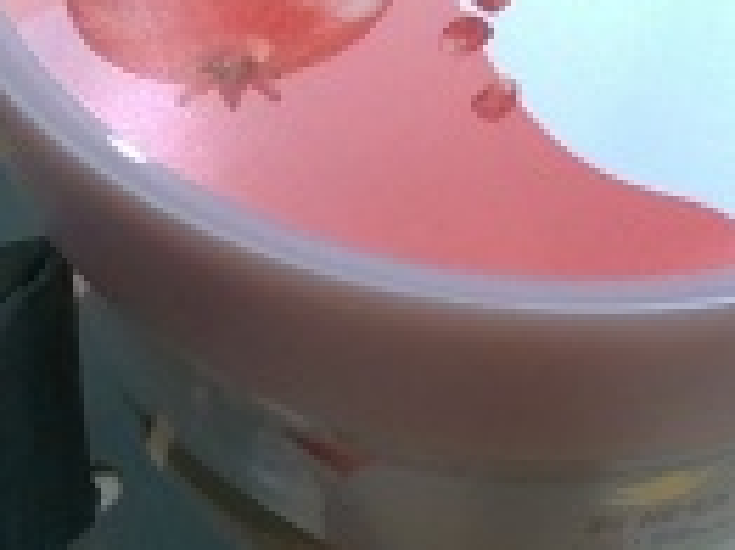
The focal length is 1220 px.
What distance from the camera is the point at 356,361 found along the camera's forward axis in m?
0.069

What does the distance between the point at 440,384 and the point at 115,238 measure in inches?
0.83

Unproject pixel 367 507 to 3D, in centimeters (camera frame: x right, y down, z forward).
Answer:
(0.0, 1.7, 8.8)

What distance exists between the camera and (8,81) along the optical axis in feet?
0.233

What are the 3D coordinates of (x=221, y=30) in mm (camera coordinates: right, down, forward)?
(-8, -14, 72)

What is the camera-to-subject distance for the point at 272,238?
2.52 inches

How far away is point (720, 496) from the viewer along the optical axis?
0.084 meters

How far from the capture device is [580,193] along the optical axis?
2.57 inches

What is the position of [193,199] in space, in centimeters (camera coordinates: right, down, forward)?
(-0.9, -0.4, 6.6)

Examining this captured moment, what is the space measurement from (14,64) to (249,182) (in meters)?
0.017

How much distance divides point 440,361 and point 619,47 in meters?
0.021

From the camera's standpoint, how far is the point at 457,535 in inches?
3.47

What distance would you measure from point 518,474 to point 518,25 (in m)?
0.028

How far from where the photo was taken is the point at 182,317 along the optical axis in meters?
0.074

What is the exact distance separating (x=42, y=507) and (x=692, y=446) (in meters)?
0.046

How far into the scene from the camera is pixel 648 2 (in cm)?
7.2

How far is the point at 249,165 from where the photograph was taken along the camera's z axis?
6.7cm
